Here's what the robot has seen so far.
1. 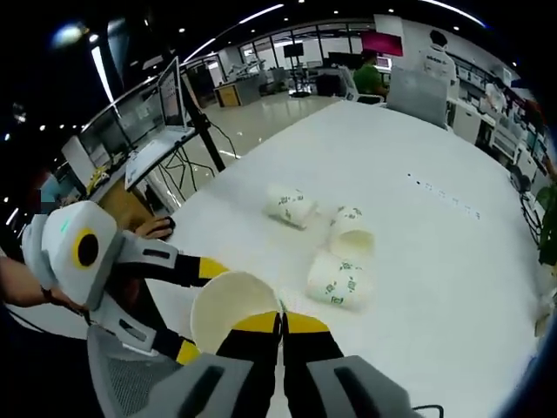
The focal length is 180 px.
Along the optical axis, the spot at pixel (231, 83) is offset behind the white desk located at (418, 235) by 3026 millimetres.
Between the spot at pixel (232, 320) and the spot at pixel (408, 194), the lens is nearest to the spot at pixel (232, 320).
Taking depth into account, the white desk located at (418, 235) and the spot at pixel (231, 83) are 4705 millimetres apart.
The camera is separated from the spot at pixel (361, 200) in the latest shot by 356 millimetres.
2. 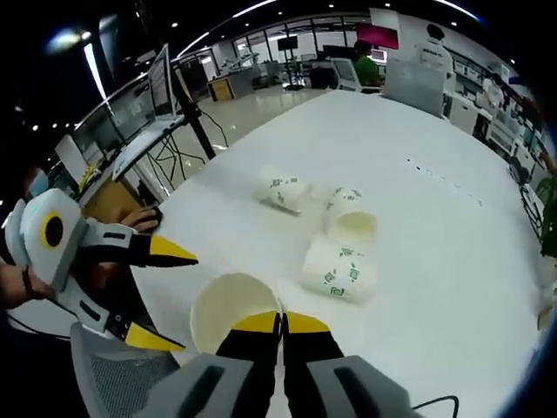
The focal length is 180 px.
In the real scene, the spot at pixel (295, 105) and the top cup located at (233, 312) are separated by 3148 millimetres, point to point.
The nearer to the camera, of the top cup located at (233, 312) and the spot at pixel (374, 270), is the top cup located at (233, 312).
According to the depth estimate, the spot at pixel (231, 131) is 2369 millimetres from the camera.
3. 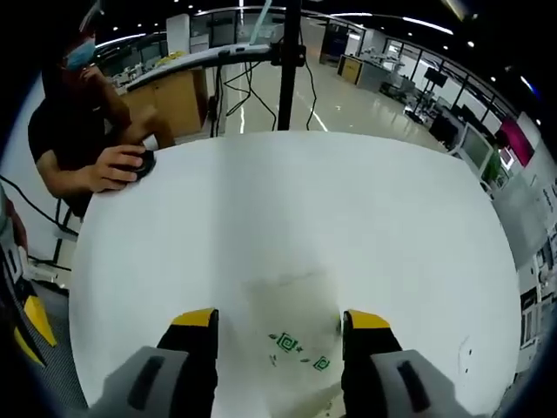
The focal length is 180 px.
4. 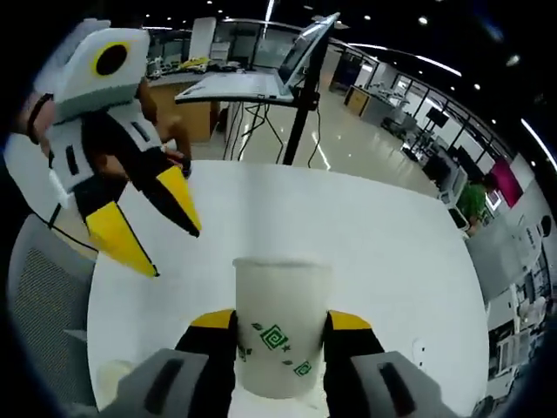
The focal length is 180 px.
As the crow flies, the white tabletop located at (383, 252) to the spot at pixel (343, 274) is 126 millimetres.
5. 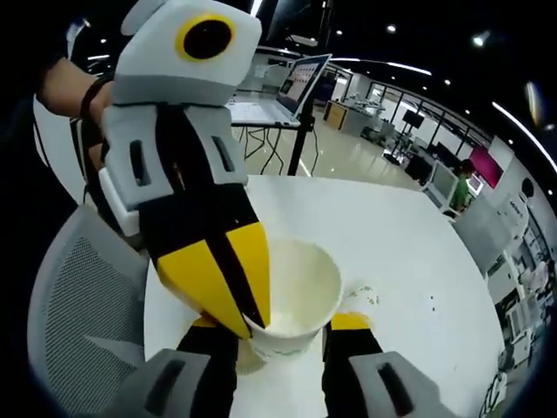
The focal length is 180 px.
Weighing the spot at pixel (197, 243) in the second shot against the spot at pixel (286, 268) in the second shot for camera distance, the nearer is the spot at pixel (286, 268) in the second shot.
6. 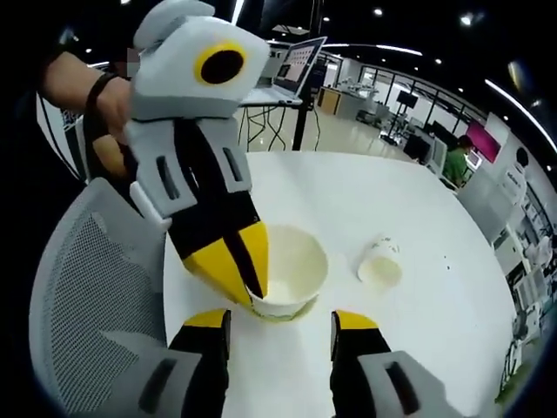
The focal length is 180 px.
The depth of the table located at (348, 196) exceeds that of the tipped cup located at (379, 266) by 184 millimetres.
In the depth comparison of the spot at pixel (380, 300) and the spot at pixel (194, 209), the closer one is the spot at pixel (194, 209).
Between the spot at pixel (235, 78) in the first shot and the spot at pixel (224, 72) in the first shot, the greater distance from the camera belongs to the spot at pixel (224, 72) in the first shot.
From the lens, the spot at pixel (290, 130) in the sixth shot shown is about 2730 millimetres away.
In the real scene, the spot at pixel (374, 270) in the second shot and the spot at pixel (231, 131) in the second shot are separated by 2717 millimetres, point to point.
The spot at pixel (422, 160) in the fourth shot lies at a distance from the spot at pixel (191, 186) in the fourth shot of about 4591 millimetres.
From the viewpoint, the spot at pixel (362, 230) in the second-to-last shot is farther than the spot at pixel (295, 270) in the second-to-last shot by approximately 323 millimetres.
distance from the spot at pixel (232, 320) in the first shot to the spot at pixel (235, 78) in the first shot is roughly 5126 millimetres
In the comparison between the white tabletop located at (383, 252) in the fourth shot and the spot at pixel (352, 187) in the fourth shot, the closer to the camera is the white tabletop located at (383, 252) in the fourth shot.
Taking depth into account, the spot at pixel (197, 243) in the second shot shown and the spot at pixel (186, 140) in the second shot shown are 3185 millimetres apart.
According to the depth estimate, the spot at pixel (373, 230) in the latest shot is 359 millimetres from the camera.
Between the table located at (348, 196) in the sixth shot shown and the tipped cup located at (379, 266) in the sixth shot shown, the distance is 227 millimetres.
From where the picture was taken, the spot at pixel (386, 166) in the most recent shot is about 616 millimetres away.
